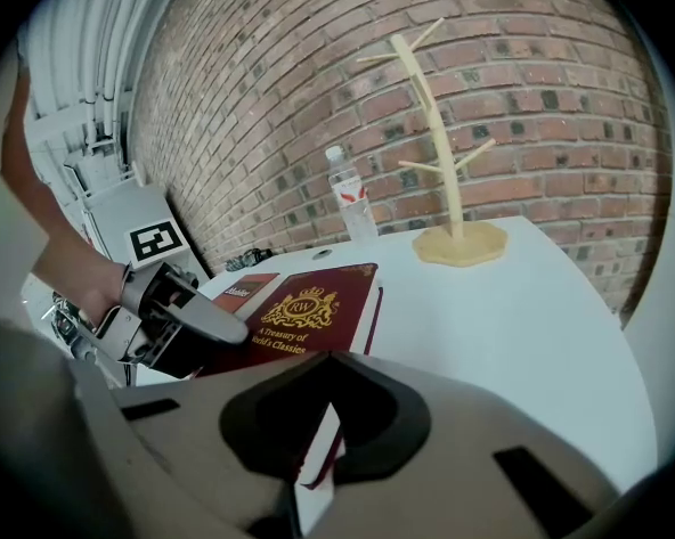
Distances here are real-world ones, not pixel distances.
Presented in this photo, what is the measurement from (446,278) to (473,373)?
0.128 metres

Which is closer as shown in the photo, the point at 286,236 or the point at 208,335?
the point at 208,335

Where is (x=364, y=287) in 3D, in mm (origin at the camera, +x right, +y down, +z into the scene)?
(28, 19, 176)

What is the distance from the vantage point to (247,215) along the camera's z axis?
0.633 metres

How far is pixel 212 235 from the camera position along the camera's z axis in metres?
0.853

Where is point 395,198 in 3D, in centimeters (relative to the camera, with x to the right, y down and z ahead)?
(13.7, -16.7, 38.2)

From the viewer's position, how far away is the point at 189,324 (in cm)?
12.1

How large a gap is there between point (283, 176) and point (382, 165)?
29.5 centimetres

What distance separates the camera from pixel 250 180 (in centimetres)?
52.8

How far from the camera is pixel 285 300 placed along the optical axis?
211 millimetres

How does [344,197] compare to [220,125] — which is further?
[220,125]

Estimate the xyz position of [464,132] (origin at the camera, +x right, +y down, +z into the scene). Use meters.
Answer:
(0.252, -0.266, 0.240)

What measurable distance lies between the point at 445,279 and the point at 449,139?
0.291 metres

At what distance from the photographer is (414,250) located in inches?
11.62

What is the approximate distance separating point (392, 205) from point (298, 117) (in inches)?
13.17

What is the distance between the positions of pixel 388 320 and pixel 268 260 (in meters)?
0.576

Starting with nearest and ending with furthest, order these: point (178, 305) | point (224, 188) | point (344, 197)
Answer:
1. point (178, 305)
2. point (344, 197)
3. point (224, 188)

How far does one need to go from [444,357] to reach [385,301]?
0.329 ft

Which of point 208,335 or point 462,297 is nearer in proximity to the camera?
point 208,335

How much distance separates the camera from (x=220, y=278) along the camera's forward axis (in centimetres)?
70.5

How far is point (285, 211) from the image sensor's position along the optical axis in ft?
1.775

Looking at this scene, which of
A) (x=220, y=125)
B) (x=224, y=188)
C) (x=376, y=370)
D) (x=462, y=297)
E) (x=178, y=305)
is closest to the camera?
(x=376, y=370)

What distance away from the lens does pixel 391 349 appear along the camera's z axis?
0.153m
